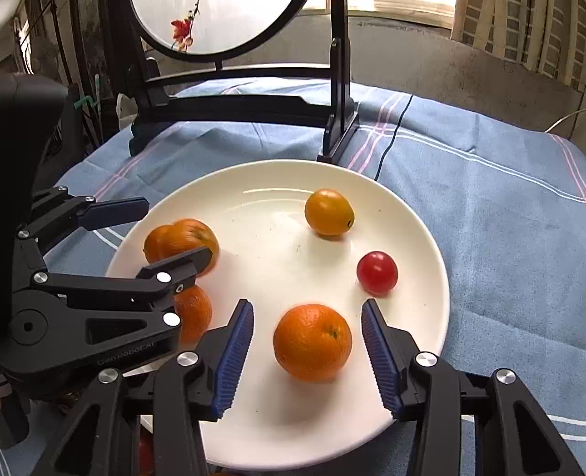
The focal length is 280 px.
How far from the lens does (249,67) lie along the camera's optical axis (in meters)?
0.311

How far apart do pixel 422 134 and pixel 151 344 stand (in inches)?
15.96

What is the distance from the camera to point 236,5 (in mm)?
251

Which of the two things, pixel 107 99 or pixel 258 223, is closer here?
pixel 258 223

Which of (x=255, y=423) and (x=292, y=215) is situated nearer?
(x=255, y=423)

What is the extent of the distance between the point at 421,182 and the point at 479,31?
646mm

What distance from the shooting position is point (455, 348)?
0.162 m

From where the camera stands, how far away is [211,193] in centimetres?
26.6

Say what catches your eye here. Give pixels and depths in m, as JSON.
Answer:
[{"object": "plate", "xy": [420, 244], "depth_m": 0.193}, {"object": "black screen stand", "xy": [340, 130], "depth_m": 0.317}]

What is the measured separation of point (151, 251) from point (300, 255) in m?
0.118

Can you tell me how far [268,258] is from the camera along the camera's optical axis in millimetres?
228

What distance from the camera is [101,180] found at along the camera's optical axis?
0.362 meters

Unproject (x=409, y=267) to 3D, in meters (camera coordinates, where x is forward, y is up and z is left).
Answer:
(0.194, -0.022, -0.086)

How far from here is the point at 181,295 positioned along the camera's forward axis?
0.168 meters

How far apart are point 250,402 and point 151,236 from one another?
0.135m

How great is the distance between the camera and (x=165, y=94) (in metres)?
0.434

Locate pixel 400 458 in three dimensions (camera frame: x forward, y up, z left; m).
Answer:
(0.118, -0.132, -0.062)

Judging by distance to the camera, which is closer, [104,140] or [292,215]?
[292,215]
